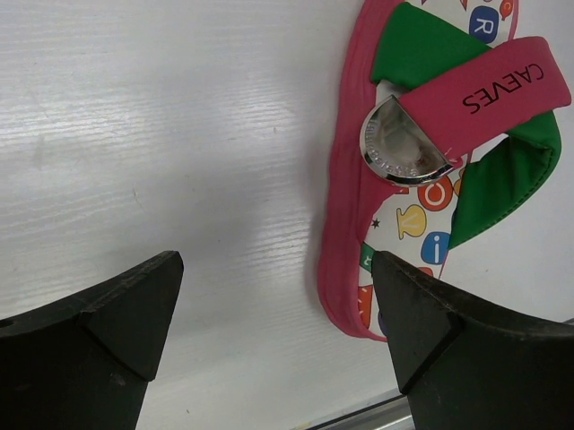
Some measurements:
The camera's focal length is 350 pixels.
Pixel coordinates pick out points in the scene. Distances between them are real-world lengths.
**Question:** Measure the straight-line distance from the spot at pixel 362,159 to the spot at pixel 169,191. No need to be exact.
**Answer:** 11 cm.

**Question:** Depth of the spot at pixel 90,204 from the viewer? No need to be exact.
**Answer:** 19 cm.

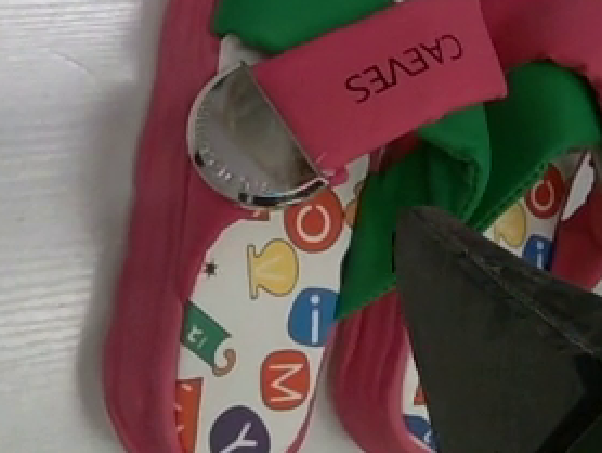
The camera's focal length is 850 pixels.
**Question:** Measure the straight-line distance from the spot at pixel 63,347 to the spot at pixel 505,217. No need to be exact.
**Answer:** 20 cm.

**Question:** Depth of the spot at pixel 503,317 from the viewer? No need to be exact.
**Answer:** 11 cm.

